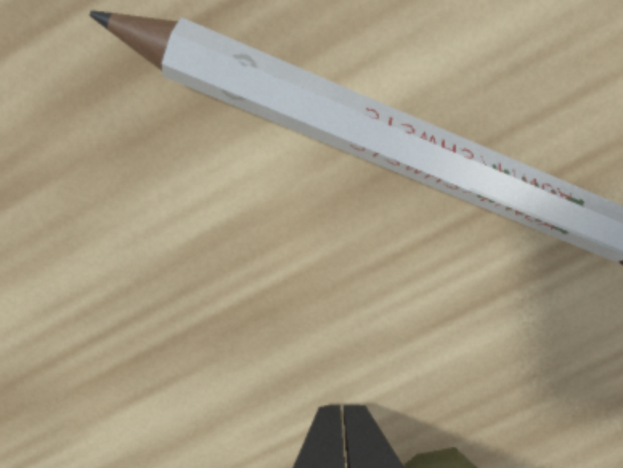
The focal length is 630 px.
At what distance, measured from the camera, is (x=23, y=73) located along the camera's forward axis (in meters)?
0.094

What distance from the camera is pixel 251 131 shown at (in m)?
0.097

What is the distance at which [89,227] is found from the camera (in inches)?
3.99

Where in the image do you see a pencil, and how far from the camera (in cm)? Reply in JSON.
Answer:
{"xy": [402, 143], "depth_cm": 9.0}

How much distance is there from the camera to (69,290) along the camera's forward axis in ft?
0.343

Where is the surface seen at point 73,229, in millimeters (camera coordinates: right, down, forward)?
(-38, -1, 101)

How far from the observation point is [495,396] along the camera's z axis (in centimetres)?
11.2

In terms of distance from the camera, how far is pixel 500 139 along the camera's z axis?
3.84 inches

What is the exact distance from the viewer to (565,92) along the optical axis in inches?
3.75

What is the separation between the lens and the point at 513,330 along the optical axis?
4.25 inches
